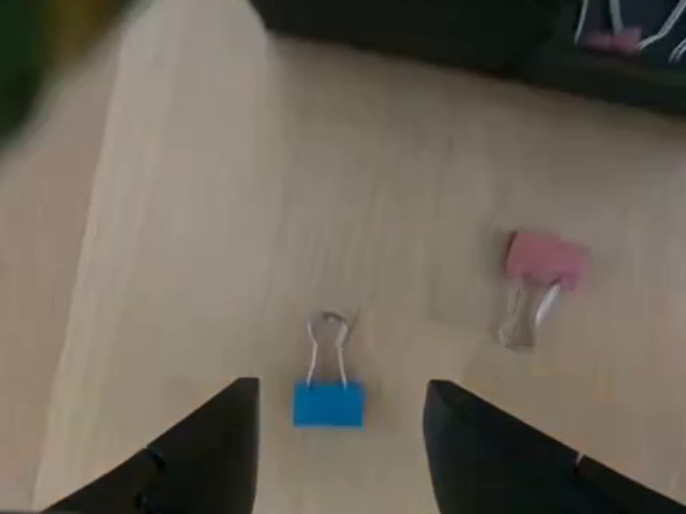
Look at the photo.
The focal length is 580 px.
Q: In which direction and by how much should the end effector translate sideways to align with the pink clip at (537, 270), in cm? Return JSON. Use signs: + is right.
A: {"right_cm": 5}
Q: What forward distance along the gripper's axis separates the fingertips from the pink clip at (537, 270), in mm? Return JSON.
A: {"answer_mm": 29}
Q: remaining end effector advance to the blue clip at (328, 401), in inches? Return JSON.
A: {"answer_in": 1}
